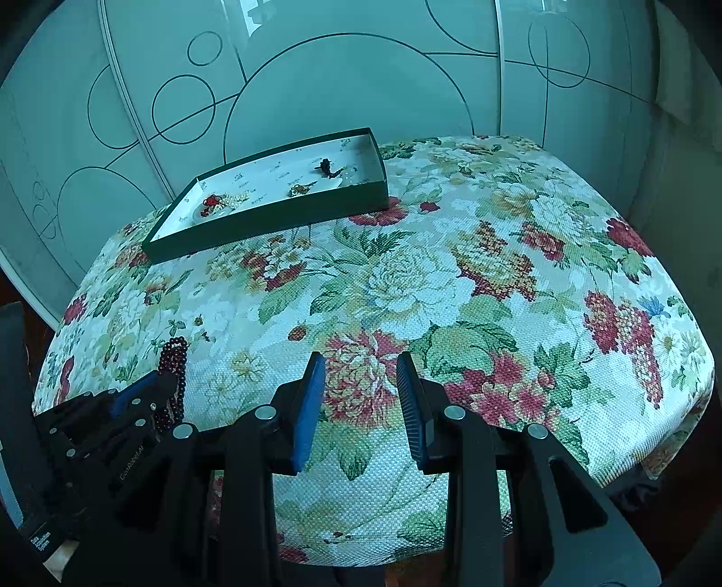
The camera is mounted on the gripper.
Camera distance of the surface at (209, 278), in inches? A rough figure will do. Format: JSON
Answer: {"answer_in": 10}
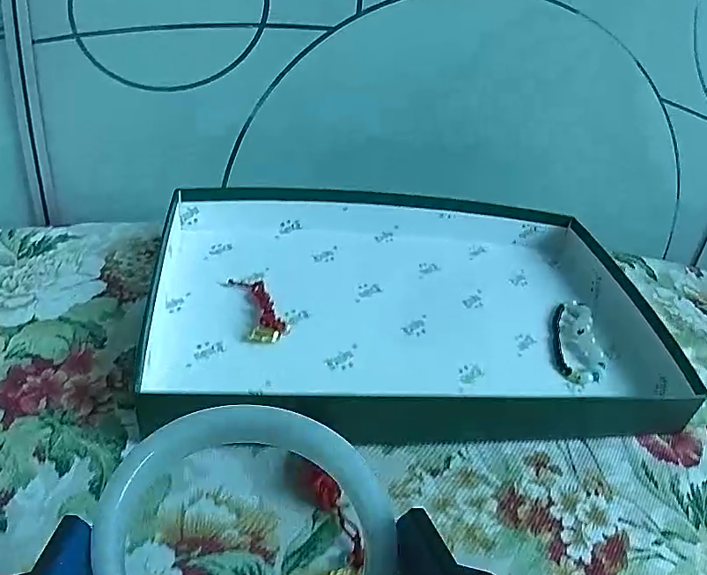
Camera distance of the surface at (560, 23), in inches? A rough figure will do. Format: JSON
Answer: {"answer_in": 16}
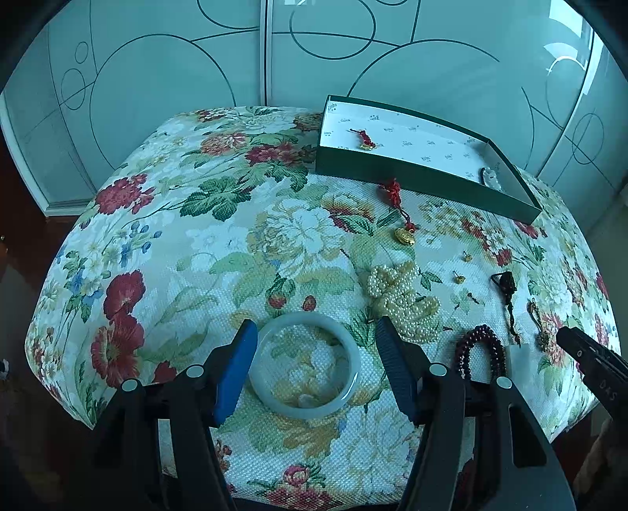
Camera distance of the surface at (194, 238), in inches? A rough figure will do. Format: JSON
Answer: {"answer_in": 8}
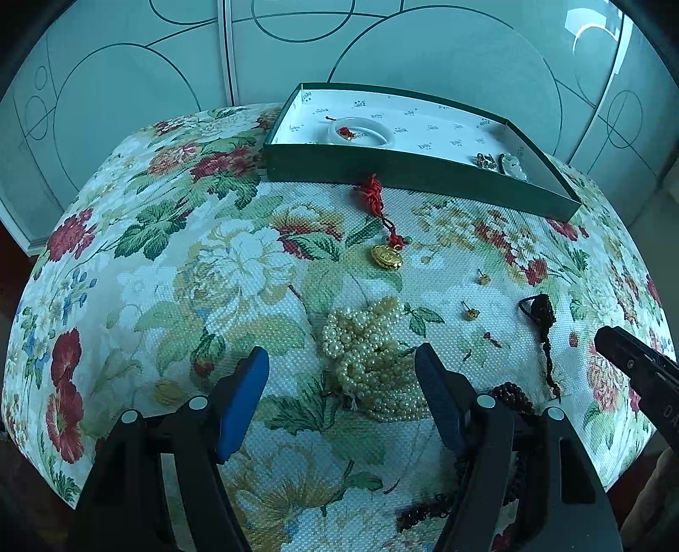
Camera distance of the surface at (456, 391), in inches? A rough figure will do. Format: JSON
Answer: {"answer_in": 3}
